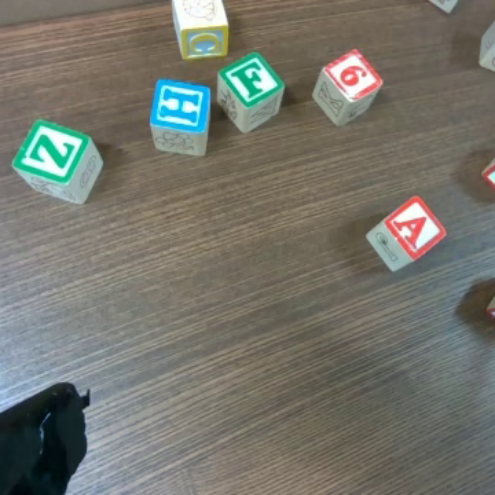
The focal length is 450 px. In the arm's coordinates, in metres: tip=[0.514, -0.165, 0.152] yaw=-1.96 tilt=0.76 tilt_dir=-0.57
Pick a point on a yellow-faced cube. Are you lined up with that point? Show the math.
Yellow-faced cube: pixel (201, 40)
Spot straight below the gripper: (252, 391)
Error right in the image ≈ -0.042 m
Error up in the image ≈ 0.206 m
Image right, in the arm's axes = (cos(yaw), sin(yaw)) = (cos(-1.96), sin(-1.96)) = (-0.379, -0.925)
Image up, in the arm's axes = (-sin(yaw), cos(yaw)) = (0.925, -0.379)
Move = error right · image right + error up · image up = -0.042 · (-0.379, -0.925) + 0.206 · (0.925, -0.379) = (0.206, -0.039) m
New position = tip + move = (0.514, -0.165) + (0.206, -0.039) = (0.720, -0.204) m
Length of the move = √(0.206² + (-0.039)²) = 0.210 m
Lined up (within 0.02 m)? 0.210 ≥ 0.02, so no
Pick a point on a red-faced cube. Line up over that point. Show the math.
Red-faced cube: pixel (348, 83)
Spot straight below the gripper: (252, 391)
Error right in the image ≈ 0.048 m
Error up in the image ≈ 0.180 m
Image right, in the arm's axes = (cos(yaw), sin(yaw)) = (cos(-1.96), sin(-1.96)) = (-0.379, -0.925)
Image up, in the arm's axes = (-sin(yaw), cos(yaw)) = (0.925, -0.379)
Move = error right · image right + error up · image up = 0.048 · (-0.379, -0.925) + 0.180 · (0.925, -0.379) = (0.148, -0.113) m
New position = tip + move = (0.514, -0.165) + (0.148, -0.113) = (0.662, -0.278) m
Length of the move = √(0.148² + (-0.113)²) = 0.186 m
Lined up already (within 0.02 m)? 0.186 ≥ 0.02, so no
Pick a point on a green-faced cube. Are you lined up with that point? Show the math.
Green-faced cube: pixel (250, 83)
Spot straight below the gripper: (252, 391)
Error right in the image ≈ -0.011 m
Error up in the image ≈ 0.169 m
Image right, in the arm's axes = (cos(yaw), sin(yaw)) = (cos(-1.96), sin(-1.96)) = (-0.379, -0.925)
Image up, in the arm's axes = (-sin(yaw), cos(yaw)) = (0.925, -0.379)
Move = error right · image right + error up · image up = -0.011 · (-0.379, -0.925) + 0.169 · (0.925, -0.379) = (0.160, -0.054) m
New position = tip + move = (0.514, -0.165) + (0.160, -0.054) = (0.674, -0.219) m
Length of the move = √(0.160² + (-0.054)²) = 0.169 m
Lined up (within 0.02 m)? 0.169 ≥ 0.02, so no
